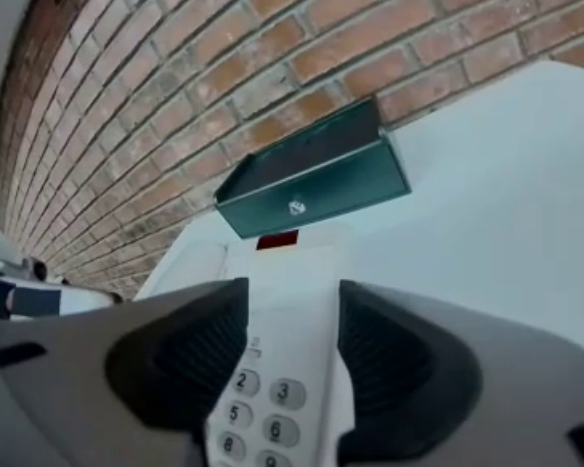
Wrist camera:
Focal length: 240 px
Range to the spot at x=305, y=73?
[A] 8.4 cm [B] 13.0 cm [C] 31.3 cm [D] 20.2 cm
[C] 31.3 cm

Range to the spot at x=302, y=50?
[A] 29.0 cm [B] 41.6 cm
[A] 29.0 cm

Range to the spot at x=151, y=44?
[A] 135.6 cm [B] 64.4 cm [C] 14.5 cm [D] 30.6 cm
[D] 30.6 cm

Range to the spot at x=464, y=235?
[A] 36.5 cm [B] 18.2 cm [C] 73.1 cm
[B] 18.2 cm

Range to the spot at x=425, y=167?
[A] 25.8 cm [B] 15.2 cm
[A] 25.8 cm

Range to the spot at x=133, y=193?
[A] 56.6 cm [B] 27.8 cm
[A] 56.6 cm

